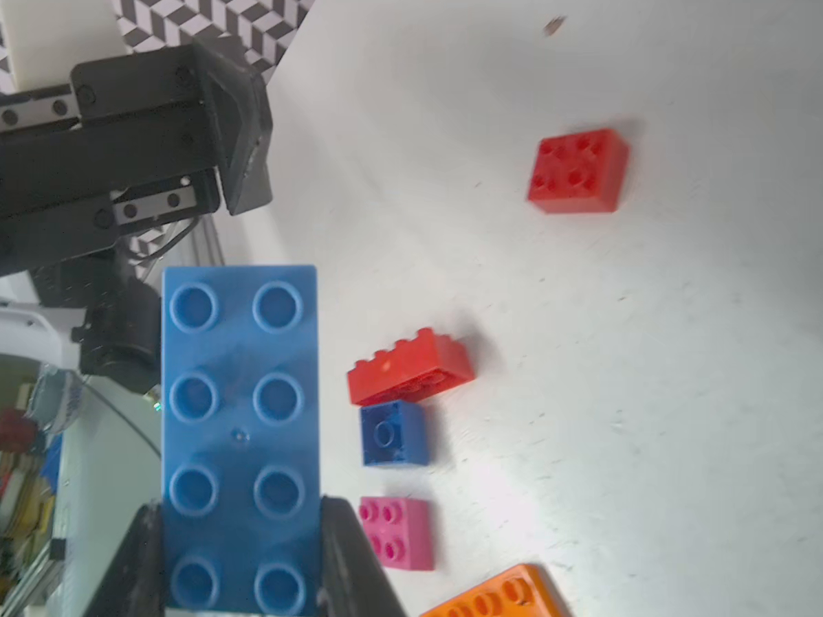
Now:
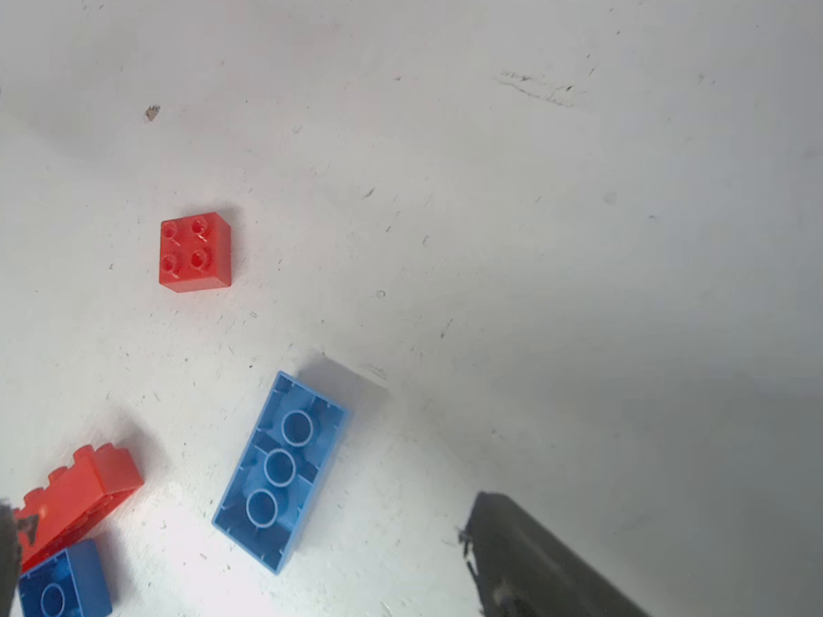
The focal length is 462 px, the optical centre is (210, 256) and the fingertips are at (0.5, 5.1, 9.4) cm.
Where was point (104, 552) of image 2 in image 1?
[429, 420]
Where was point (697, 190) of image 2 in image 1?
out of view
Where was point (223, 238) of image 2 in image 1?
[616, 158]
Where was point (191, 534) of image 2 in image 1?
[513, 433]
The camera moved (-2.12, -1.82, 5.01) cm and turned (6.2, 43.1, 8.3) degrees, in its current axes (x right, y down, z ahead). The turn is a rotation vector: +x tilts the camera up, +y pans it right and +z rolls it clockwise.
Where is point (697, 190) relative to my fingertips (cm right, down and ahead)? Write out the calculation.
In image 1: out of view, so can't triangulate
Estimated depth ≈ 17.3 cm
Right of the camera = (x - centre x) * depth / focal length = (697 - 210) * 17.3 / 462 = 18.2 cm
Down from the camera = (y - centre y) * depth / focal length = (190 - 256) * 17.3 / 462 = -2.5 cm
From the fingertips = (right, down, depth) - fingertips = (18.2, -2.5, 17.3) - (0.5, 5.1, 9.4) = (17.7, -7.6, 7.9) cm
Would the fingertips close on that exact spot? no
